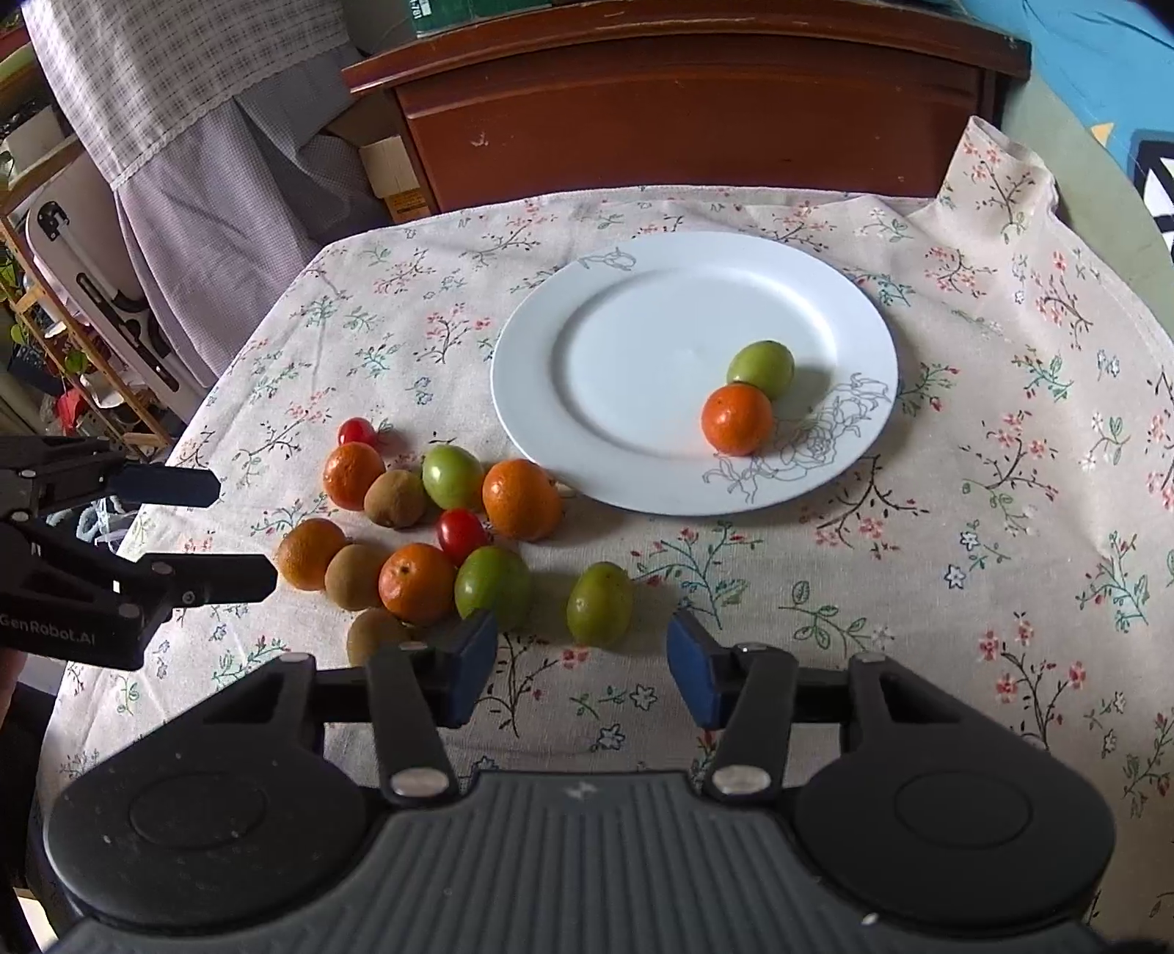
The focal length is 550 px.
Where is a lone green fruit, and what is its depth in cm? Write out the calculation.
Position in the image: (599, 602)
Opposite edges: (595, 646), (605, 561)
Size in the image = sqrt((605 - 595)^2 + (646 - 561)^2) = 86 px
Actual size: about 3.0 cm
Distance = focal length * actual size / size in the image = 550 * 3.0 / 86 = 19.2 cm
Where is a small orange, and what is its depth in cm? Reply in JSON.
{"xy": [736, 420], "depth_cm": 21.0}
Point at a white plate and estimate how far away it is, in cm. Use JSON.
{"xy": [624, 439], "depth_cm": 24.2}
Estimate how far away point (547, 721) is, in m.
0.181
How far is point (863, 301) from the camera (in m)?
0.250
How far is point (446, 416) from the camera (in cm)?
28.1
